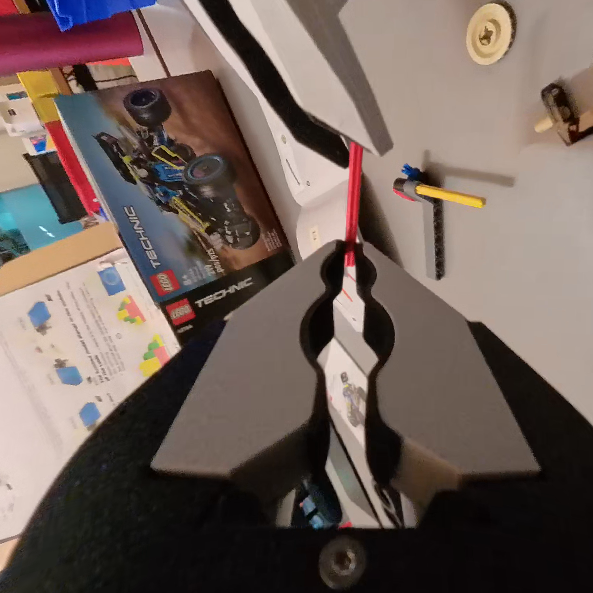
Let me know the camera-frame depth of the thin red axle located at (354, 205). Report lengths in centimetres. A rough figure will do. Roughly 14 cm
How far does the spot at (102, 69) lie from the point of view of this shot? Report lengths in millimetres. Roughly 2346 mm
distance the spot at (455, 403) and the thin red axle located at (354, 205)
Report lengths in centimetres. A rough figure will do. Roughly 9 cm
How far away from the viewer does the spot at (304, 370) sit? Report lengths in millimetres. Roughly 84 mm
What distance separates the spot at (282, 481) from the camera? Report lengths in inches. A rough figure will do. Roughly 3 in
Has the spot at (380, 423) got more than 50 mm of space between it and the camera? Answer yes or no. Yes
